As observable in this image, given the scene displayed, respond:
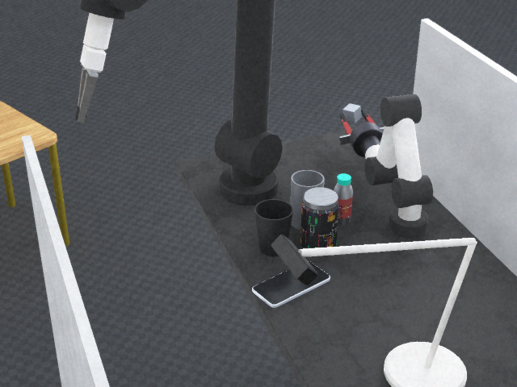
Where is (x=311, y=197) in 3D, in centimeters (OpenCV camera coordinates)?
(11.0, 0.8, 178.1)

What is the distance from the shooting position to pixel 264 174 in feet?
6.453

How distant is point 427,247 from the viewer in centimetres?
134.5

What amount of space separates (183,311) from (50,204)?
1217 millimetres

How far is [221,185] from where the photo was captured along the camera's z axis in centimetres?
199.8

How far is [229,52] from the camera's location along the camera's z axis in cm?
482.6

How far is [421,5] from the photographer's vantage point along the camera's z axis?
216.49 inches

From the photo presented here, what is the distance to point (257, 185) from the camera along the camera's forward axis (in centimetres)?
199.3

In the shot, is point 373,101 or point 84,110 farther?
point 373,101

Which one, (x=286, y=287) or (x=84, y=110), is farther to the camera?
(x=286, y=287)

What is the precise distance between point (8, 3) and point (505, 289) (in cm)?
454.4

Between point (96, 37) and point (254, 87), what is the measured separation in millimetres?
450

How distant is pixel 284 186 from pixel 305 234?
272mm

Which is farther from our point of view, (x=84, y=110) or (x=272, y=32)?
(x=272, y=32)

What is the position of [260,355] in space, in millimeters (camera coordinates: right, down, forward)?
(6, 514, 2709)

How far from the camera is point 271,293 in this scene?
1.693 meters

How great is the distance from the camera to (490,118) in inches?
79.27
